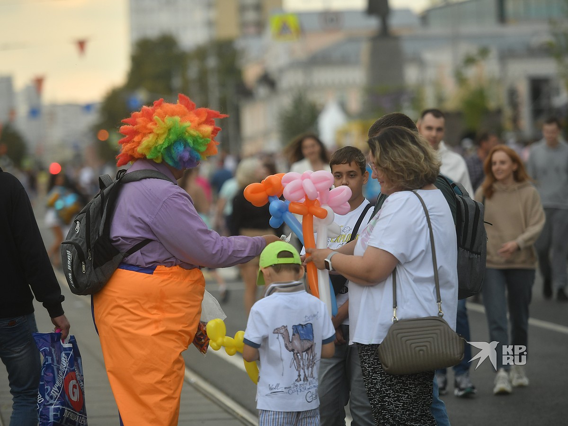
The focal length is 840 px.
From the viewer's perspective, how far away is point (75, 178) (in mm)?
41312

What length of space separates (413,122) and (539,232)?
3.00 metres

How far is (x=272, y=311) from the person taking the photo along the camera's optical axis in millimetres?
3893

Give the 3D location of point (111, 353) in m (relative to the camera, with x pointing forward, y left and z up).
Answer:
(4.18, 0.86, -0.70)

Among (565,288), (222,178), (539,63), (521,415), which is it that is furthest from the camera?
(539,63)

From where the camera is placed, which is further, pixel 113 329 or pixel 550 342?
pixel 550 342

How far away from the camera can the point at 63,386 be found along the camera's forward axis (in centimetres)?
455

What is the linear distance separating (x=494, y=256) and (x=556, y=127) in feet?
15.2

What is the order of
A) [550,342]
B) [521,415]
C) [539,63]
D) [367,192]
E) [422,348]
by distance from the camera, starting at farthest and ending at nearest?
[539,63] → [367,192] → [550,342] → [521,415] → [422,348]

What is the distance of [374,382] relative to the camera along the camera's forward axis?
12.8 feet

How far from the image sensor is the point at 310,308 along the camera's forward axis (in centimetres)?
396

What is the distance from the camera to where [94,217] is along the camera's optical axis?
4203mm

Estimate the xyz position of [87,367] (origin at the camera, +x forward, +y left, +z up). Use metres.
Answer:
(8.00, 1.86, -1.47)

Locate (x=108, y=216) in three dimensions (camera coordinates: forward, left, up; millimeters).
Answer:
(4176, 868, -15)

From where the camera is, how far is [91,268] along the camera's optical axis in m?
4.15

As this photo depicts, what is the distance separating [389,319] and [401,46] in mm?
24506

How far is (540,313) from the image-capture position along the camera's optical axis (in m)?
10.1

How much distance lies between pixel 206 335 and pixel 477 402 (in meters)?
2.93

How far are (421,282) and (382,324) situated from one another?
259 mm

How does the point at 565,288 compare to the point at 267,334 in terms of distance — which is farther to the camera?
the point at 565,288

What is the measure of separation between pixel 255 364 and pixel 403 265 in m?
0.95

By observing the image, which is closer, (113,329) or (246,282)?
(113,329)

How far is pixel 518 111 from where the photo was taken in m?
41.5
